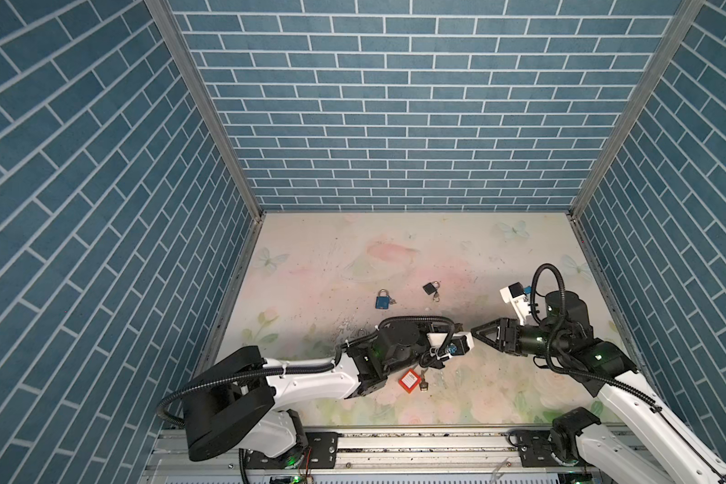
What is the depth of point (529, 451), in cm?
74.9
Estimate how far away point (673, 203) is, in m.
0.82
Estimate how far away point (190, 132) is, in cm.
88.9
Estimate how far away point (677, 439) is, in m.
0.46
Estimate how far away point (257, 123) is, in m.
1.00
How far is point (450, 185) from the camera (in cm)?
118.2
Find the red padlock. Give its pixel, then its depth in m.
(410, 380), 0.838 m
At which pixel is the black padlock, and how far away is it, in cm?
(430, 288), 101.9 cm
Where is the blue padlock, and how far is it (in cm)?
(382, 301), 98.6 cm
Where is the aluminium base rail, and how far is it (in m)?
(499, 468), 0.732 m
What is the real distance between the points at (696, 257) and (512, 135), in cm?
56.2
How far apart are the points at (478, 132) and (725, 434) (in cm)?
92.0
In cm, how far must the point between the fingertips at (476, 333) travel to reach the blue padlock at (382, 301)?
33.4
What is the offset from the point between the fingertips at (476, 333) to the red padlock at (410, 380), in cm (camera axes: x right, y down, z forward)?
-14.4, 14.7, 10.0
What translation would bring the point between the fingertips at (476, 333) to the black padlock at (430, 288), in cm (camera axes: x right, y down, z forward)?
-8.0, -6.0, 28.1
